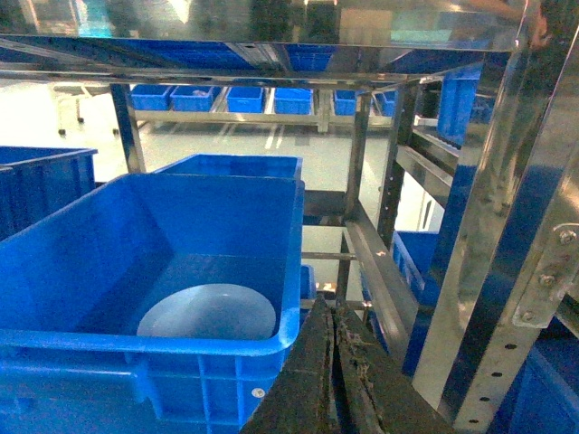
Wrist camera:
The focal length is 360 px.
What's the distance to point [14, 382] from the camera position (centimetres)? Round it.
Approx. 26 centimetres

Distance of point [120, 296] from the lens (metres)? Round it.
Approx. 0.59 metres

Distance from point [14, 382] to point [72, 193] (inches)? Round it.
Approx. 35 inches

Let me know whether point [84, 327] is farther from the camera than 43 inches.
No

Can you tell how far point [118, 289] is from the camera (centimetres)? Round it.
Approx. 60 centimetres

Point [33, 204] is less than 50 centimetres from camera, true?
No

